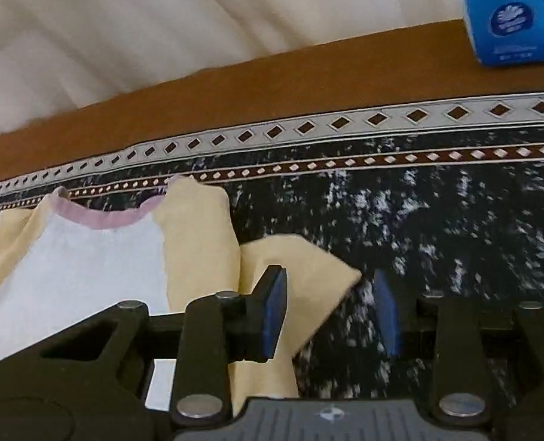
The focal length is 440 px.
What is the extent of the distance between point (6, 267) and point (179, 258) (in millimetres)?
209

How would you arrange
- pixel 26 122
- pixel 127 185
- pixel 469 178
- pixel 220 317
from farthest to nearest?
1. pixel 26 122
2. pixel 127 185
3. pixel 469 178
4. pixel 220 317

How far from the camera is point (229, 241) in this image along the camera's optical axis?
0.237 meters

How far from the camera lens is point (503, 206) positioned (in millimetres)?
186

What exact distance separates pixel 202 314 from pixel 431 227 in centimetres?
13.9

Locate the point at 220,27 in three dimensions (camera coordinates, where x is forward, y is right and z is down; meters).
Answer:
(0.359, -0.048, -0.164)

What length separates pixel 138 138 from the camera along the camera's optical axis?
37.1cm

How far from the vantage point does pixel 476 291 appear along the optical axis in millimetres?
174

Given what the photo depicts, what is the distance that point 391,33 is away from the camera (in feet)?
0.990

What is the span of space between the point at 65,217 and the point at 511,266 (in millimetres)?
316

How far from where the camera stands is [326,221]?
231mm

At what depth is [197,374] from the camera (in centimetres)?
7.0

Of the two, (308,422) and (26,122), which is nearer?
(308,422)

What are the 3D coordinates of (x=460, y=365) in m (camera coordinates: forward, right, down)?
(0.067, 0.030, 0.025)

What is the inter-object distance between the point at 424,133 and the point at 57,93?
1.489 feet

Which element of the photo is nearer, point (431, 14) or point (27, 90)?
point (431, 14)

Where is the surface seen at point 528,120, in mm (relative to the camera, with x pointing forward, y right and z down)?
(200, 131, -50)

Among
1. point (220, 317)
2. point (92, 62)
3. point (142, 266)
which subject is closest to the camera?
point (220, 317)

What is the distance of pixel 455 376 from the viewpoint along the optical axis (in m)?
0.064

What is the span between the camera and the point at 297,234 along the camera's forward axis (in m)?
0.235

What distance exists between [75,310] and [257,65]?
23.9cm

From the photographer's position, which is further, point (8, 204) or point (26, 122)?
point (26, 122)

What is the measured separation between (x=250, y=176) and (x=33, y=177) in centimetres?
29.7
